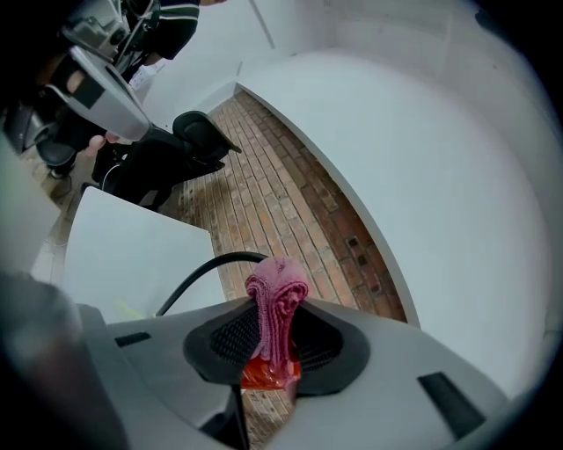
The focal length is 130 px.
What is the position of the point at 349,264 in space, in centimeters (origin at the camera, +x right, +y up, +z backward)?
(27.3, -12.5, -46.3)

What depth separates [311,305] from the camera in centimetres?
8.6

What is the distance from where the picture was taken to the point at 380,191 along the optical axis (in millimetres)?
350

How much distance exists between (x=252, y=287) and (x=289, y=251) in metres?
0.462

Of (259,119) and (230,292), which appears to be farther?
(259,119)

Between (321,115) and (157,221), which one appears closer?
(157,221)

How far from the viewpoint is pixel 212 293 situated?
53.0 cm

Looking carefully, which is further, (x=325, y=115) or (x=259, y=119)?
(x=259, y=119)

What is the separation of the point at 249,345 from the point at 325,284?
1.503 feet

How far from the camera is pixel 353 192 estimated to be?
39.6 centimetres

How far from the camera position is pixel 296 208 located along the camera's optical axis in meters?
0.594

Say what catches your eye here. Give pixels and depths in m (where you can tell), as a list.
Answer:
- red extinguisher (261, 373)
- cloth (278, 302): 0.089 m

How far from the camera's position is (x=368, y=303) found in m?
0.404

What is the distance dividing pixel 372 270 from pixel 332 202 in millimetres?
316

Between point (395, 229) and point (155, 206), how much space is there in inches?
49.86

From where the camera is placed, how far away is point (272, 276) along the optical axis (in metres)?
0.099

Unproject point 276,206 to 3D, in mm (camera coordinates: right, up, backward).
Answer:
(-5, 119, -626)

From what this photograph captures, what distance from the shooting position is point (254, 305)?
0.090m
